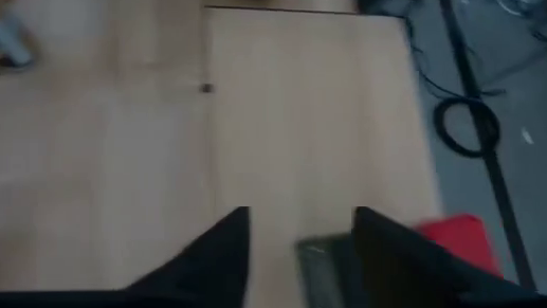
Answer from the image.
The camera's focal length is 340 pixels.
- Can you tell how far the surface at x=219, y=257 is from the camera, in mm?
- 69 mm
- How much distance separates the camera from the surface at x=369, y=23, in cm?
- 36.0 cm
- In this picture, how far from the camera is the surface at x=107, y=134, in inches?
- 16.0 in
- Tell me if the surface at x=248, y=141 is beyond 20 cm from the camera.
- yes
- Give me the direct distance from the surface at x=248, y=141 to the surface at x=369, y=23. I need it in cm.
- 18.5 cm
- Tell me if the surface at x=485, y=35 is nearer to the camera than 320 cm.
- yes
